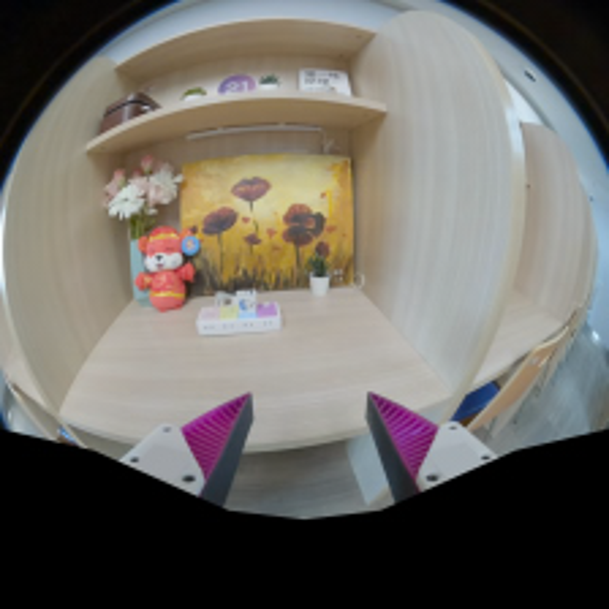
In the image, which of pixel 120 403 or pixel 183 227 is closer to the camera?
pixel 120 403

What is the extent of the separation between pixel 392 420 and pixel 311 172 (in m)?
0.655

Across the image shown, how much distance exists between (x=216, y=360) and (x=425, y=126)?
1.917 ft

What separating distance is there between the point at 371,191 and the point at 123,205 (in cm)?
64.4

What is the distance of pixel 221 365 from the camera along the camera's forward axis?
1.332 feet

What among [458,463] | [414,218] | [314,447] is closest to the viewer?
[458,463]

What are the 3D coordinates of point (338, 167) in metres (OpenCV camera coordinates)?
(0.097, -0.397, 0.607)

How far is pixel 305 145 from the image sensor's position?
606mm

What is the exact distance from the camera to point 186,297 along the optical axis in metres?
0.649

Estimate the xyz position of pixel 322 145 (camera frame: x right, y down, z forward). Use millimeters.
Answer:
(52, -481, 606)

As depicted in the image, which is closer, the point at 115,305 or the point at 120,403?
the point at 120,403

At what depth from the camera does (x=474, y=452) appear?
63 millimetres

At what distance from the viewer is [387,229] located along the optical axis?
50.9 centimetres

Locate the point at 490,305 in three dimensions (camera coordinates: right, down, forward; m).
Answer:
(0.255, 0.003, 0.251)

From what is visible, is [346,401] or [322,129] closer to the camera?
[346,401]

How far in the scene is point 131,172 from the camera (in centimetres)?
51.7

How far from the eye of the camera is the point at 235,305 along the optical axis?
0.528m

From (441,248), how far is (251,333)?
0.407 metres

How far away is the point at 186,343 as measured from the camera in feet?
1.508

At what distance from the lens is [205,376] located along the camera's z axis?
378 millimetres

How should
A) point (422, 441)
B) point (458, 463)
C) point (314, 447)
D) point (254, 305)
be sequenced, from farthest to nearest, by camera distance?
1. point (314, 447)
2. point (254, 305)
3. point (422, 441)
4. point (458, 463)

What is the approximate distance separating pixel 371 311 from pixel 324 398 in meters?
0.303

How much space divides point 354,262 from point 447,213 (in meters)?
0.398
